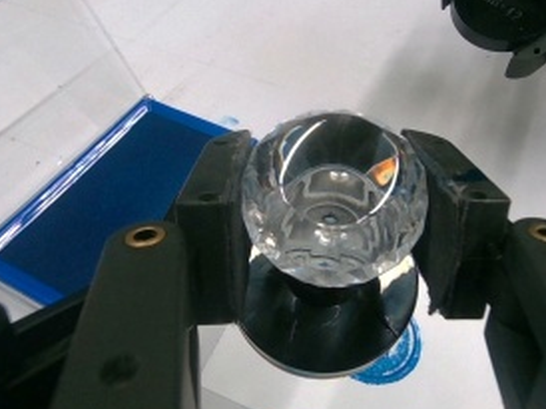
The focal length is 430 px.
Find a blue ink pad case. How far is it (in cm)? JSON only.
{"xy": [114, 190], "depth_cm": 23.2}
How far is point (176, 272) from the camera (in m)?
0.068
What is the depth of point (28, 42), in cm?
22.3
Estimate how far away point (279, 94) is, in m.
0.306
